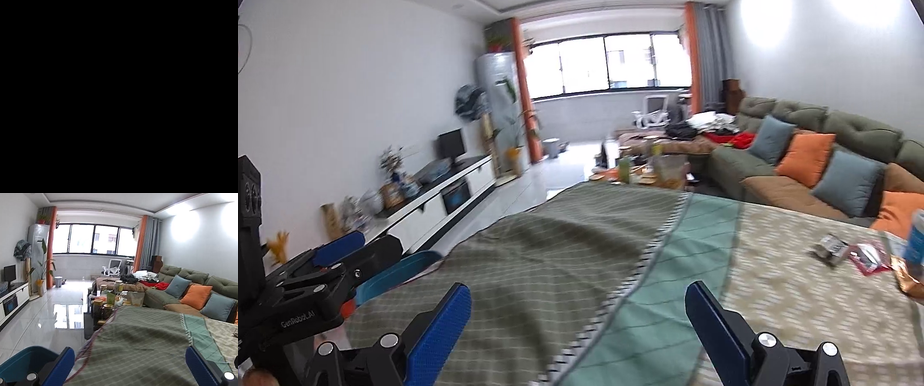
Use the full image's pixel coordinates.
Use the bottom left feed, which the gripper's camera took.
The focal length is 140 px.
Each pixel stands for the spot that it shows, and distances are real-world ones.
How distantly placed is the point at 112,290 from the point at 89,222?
3648mm

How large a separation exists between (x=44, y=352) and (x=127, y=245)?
5.128 meters

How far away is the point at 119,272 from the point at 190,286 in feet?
8.753

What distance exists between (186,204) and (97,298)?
2.680 m

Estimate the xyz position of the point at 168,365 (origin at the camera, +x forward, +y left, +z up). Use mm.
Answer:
(209, -87, -134)

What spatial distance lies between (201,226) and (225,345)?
109.25 inches

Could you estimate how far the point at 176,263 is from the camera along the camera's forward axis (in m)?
3.018

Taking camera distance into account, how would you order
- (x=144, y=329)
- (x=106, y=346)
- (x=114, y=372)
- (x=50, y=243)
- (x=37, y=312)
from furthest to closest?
(x=50, y=243) → (x=37, y=312) → (x=144, y=329) → (x=106, y=346) → (x=114, y=372)

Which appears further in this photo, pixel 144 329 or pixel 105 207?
pixel 105 207

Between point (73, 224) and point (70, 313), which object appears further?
point (73, 224)

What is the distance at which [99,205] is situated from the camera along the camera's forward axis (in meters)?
3.096

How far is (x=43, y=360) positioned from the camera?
0.293 meters

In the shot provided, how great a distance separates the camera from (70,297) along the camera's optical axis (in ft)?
9.446

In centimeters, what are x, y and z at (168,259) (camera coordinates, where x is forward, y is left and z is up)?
(335.2, -125.8, 82.0)

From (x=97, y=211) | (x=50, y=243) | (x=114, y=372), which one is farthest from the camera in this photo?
(x=97, y=211)

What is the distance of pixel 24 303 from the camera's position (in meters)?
2.185

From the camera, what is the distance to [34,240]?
8.620 feet

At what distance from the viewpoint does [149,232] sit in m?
3.669

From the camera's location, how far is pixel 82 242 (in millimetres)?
4747

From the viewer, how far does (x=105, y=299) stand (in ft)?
4.511

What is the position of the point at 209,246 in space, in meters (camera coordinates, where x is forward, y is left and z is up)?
(2.029, -1.608, 0.856)

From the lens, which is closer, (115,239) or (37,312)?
(37,312)

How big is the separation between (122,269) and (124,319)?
4.291 metres
